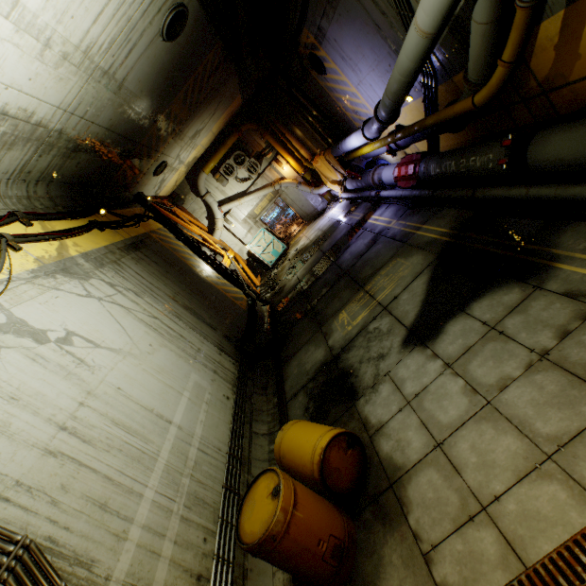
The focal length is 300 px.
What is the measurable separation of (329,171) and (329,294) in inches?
348

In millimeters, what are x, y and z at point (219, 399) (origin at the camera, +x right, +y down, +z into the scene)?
(-1503, 2178, 6241)

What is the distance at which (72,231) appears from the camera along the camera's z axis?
688cm

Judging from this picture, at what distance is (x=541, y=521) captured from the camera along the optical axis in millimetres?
2494

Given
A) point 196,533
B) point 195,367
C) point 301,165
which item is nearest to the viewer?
point 196,533

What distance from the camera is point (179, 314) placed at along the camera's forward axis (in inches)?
303

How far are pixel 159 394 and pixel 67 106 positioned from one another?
580 cm

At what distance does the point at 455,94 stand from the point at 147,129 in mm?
8564

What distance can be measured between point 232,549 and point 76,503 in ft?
6.66

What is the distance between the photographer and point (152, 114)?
8863 mm

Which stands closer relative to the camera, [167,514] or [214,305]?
[167,514]

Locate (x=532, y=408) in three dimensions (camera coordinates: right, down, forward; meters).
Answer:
(2.41, 1.16, 3.06)

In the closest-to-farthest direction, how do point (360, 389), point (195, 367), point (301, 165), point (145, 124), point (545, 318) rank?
point (545, 318) → point (360, 389) → point (195, 367) → point (145, 124) → point (301, 165)

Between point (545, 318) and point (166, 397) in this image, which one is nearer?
point (545, 318)

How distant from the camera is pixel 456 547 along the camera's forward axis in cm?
280

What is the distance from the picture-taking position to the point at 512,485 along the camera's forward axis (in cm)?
278

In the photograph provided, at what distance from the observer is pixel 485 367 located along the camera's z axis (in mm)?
3732

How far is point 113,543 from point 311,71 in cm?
1364

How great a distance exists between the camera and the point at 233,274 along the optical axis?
14598 millimetres

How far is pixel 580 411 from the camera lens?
275 cm

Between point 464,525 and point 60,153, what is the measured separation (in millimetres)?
9418

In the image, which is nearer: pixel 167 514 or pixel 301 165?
pixel 167 514

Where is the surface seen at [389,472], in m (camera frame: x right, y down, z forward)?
(1.20, 2.22, 3.79)
